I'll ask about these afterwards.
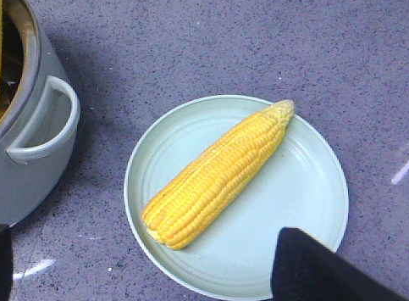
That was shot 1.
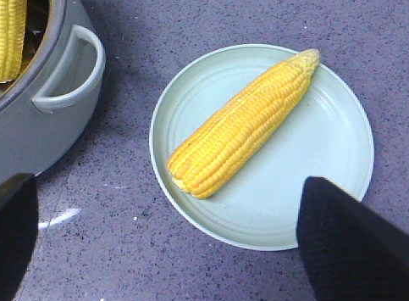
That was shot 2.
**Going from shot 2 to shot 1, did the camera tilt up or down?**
up

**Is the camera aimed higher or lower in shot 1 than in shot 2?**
higher

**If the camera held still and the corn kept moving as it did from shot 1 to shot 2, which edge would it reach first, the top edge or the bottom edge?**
the top edge

